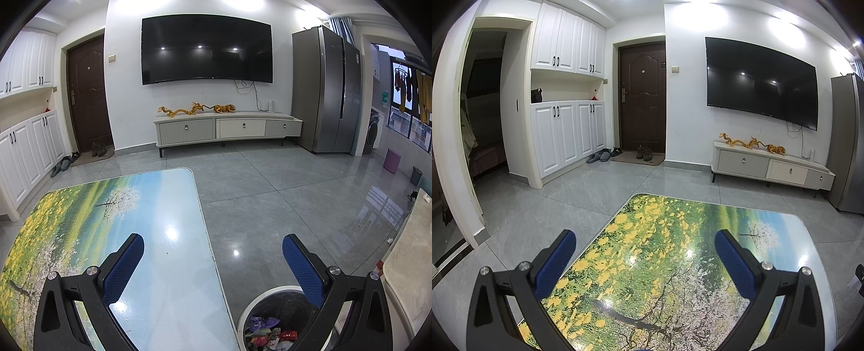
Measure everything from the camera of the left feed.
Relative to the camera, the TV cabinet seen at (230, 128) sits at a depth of 176 centimetres.
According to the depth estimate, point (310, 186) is 123 centimetres from the camera.
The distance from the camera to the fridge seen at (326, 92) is 136 centimetres.
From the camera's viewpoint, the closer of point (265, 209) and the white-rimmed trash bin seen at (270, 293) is the white-rimmed trash bin seen at (270, 293).
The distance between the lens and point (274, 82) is 178 centimetres.
